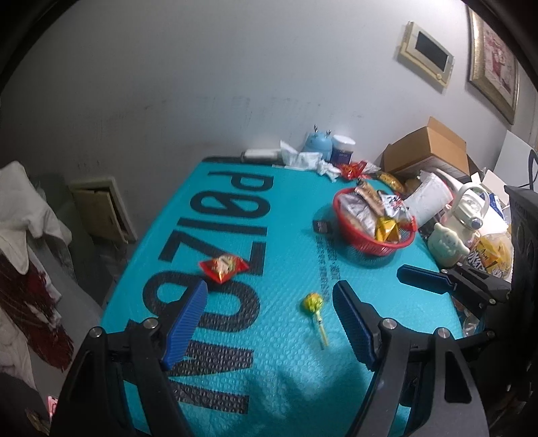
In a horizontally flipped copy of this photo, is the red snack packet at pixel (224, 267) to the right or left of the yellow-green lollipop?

Right

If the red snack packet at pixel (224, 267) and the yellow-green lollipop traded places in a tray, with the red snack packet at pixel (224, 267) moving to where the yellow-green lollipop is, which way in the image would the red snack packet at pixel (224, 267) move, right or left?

Right

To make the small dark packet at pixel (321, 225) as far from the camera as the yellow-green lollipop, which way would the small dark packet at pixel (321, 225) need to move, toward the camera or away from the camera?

Toward the camera

